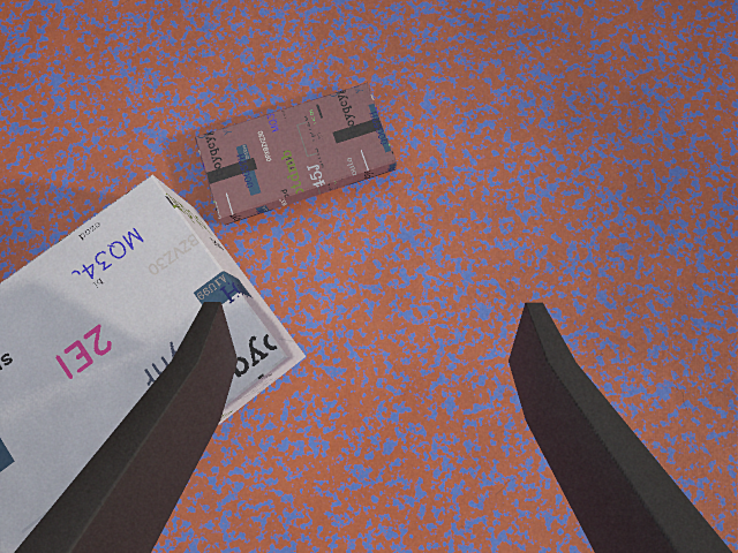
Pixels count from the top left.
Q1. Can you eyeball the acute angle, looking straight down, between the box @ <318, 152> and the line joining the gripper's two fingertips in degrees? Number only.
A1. 19

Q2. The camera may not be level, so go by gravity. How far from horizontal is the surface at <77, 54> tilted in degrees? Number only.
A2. 0

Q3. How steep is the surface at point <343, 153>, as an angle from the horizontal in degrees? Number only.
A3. 0

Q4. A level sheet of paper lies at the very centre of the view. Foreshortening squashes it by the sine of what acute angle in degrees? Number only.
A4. 80

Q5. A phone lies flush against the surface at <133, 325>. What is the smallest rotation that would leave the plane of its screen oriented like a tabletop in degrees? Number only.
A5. 0

